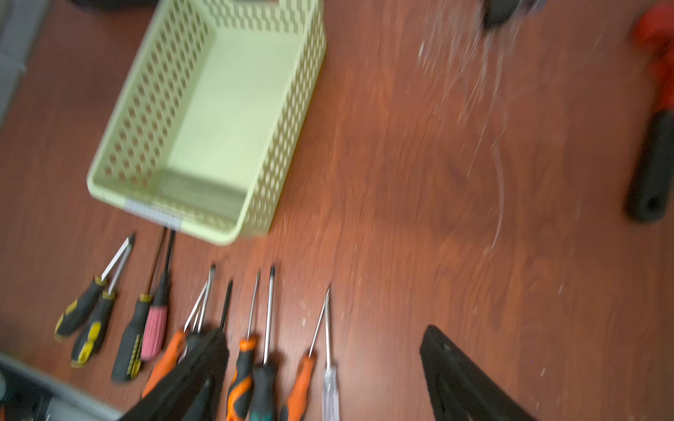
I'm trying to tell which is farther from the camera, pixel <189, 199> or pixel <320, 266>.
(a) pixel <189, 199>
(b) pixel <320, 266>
a
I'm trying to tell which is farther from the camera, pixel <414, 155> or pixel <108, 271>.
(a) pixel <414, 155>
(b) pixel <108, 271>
b
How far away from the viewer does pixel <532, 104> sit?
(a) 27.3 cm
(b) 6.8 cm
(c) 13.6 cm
a
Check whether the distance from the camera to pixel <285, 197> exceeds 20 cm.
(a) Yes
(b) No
a
